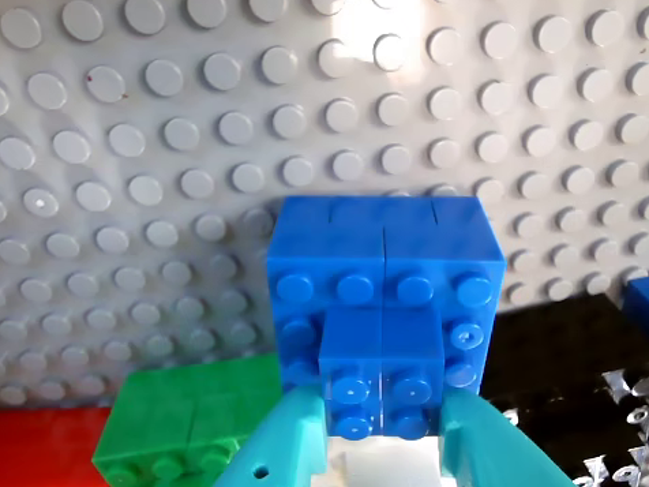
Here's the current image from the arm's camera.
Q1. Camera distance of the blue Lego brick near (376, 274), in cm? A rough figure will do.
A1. The depth is 6 centimeters.

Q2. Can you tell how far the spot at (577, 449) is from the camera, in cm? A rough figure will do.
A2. Close to 8 centimeters.

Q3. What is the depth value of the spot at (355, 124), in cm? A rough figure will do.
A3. Depth: 7 centimeters.

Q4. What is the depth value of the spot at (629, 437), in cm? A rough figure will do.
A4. Looks like 8 centimeters.

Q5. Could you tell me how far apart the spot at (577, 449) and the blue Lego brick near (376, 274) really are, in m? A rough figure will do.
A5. Straight line: 0.05 meters.

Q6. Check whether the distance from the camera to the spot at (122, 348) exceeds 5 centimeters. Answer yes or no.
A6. yes

